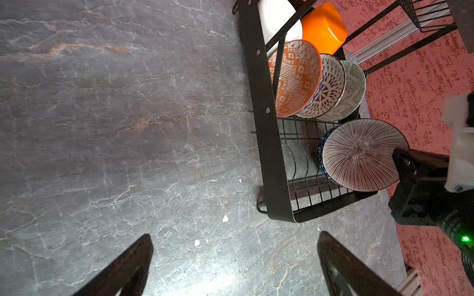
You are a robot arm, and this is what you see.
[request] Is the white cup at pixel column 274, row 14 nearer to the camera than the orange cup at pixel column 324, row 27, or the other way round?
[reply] the white cup
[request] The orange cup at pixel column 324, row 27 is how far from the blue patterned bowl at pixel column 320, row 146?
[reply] 22.5 centimetres
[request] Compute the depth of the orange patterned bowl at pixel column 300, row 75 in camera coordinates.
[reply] 30.7 centimetres
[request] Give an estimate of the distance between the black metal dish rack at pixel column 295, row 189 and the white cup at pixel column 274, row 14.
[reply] 30.1 centimetres
